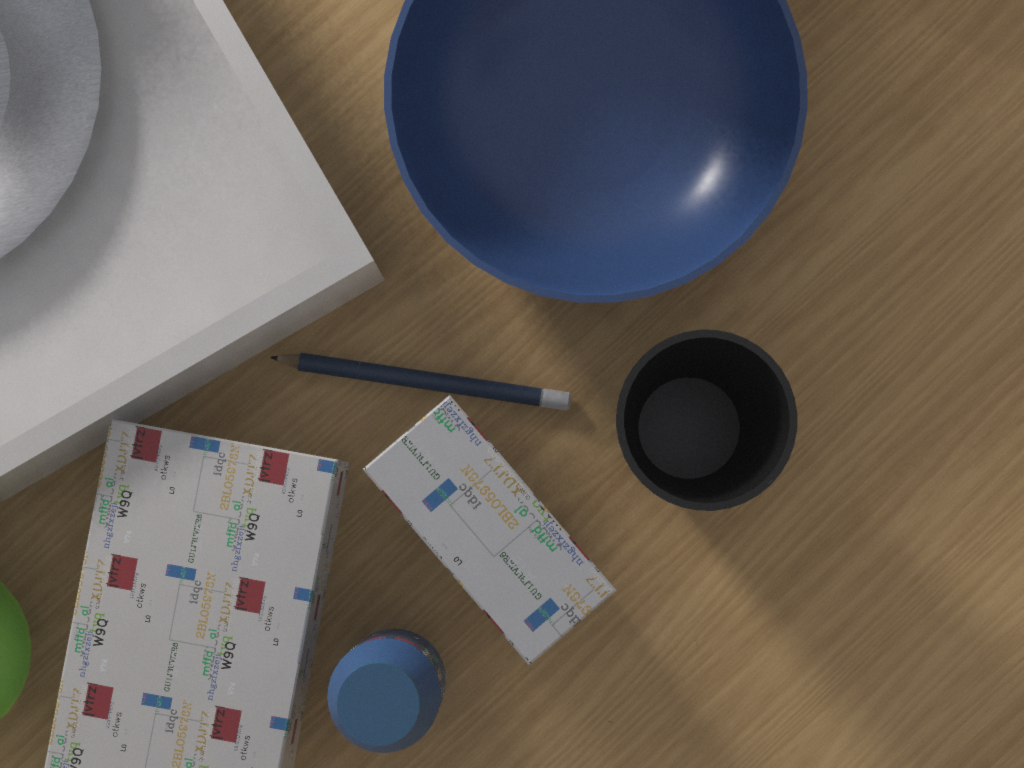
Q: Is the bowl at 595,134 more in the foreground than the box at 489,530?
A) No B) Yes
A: A)
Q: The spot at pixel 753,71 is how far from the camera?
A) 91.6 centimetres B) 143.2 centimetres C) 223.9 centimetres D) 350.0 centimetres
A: A)
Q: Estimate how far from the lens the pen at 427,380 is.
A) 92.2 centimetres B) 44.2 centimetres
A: A)
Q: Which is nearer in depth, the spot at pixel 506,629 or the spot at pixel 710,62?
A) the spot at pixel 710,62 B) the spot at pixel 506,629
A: B)
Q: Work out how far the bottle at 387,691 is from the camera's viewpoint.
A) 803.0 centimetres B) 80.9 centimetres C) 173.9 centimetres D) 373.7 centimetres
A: B)
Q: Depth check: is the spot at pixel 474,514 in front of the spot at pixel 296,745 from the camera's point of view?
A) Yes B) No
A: A)
